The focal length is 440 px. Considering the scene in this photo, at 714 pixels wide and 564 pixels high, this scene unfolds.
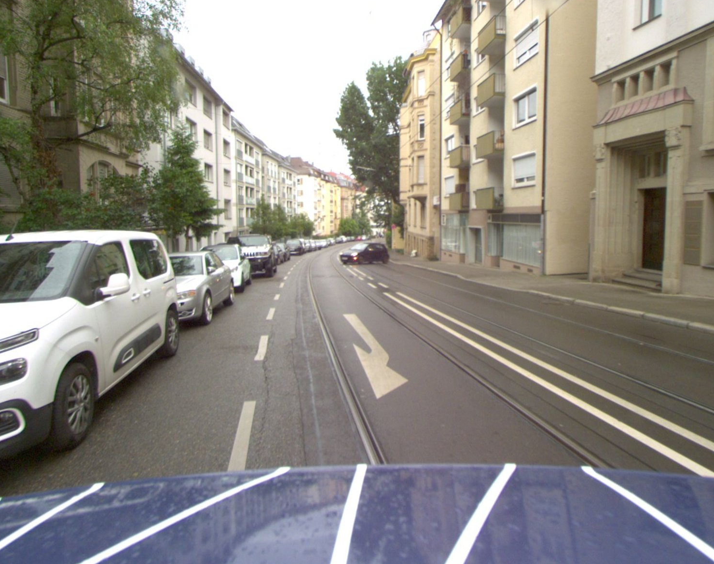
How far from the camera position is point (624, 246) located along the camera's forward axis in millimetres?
13045

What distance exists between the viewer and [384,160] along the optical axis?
4893cm

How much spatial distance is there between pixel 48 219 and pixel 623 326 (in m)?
13.5

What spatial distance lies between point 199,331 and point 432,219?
28100 mm

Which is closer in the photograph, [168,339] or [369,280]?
[168,339]

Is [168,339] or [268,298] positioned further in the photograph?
[268,298]

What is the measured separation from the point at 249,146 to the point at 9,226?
155 ft

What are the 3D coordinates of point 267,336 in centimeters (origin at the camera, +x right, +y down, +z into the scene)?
(-159, 94, 797)

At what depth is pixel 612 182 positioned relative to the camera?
12832 mm

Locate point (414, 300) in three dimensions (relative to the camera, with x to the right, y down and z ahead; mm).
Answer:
(1601, 488, 12117)

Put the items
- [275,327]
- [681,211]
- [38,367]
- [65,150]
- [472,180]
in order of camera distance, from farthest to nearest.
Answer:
[472,180], [65,150], [681,211], [275,327], [38,367]

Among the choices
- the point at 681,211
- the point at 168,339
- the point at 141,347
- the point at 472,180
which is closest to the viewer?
the point at 141,347

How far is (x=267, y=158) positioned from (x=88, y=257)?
224ft

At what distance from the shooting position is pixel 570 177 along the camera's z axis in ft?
54.1

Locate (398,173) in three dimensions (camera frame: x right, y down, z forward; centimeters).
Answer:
(497, -1280, 5091)

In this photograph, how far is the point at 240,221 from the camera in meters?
53.9

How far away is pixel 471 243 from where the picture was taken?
25111mm

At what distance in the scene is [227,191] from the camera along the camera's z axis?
4195cm

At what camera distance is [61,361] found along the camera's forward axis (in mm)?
3467

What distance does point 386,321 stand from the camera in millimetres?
9068

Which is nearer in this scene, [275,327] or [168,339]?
[168,339]

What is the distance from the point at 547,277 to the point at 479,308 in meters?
7.77

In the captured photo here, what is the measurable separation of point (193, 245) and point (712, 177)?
31687 millimetres
